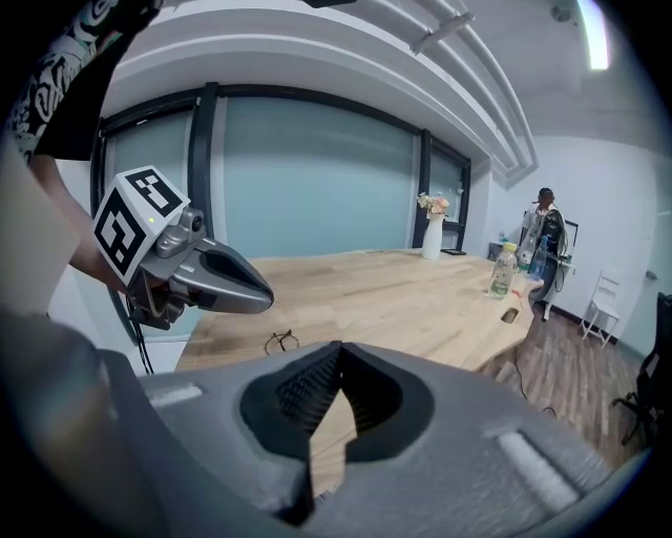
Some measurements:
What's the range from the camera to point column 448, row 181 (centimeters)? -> Approx. 146.0 centimeters
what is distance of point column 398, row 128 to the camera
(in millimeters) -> Approx. 1060 millimeters
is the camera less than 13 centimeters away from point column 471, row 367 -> No
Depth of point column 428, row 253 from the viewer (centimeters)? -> Approx. 76.0 centimeters
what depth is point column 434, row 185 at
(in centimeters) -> Approx. 139.3 centimeters
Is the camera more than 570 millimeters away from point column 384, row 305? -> No
